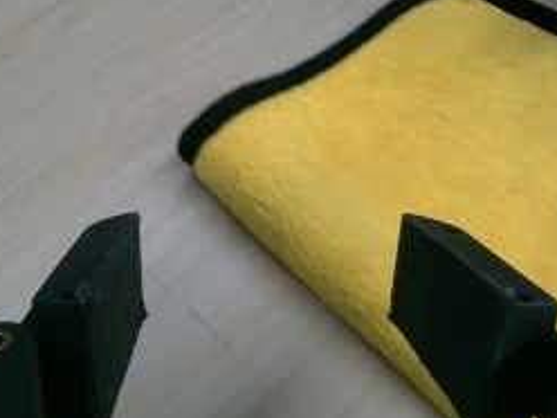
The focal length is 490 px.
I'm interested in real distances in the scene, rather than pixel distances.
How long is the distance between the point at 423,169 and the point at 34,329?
0.502 feet

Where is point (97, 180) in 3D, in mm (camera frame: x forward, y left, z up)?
(181, 69, 11)

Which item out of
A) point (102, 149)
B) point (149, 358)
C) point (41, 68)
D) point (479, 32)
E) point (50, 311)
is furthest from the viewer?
point (479, 32)

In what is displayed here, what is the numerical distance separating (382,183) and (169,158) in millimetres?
81

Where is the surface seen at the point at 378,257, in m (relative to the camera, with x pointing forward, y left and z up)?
(0.154, -0.030, -0.015)

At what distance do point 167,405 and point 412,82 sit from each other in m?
0.16

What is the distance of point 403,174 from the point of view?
0.18m

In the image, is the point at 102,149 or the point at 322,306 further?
the point at 102,149

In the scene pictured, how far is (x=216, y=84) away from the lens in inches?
8.43

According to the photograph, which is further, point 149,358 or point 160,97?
point 160,97

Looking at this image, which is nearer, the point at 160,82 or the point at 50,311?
the point at 50,311

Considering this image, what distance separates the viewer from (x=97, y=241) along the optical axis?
8.4cm

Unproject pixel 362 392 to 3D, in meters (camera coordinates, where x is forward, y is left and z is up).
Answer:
(0.148, -0.025, -0.055)

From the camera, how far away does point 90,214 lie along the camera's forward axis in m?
0.17

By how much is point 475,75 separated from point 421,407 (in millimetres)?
143

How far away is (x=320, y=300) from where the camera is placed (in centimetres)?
16.3

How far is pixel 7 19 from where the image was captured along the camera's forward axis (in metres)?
0.23

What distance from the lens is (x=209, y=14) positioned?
24.0 centimetres

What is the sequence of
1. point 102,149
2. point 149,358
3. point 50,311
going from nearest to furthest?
point 50,311 < point 149,358 < point 102,149

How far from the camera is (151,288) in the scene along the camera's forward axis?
160 millimetres

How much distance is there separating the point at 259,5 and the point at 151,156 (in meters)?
0.11

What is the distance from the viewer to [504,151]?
0.20 m
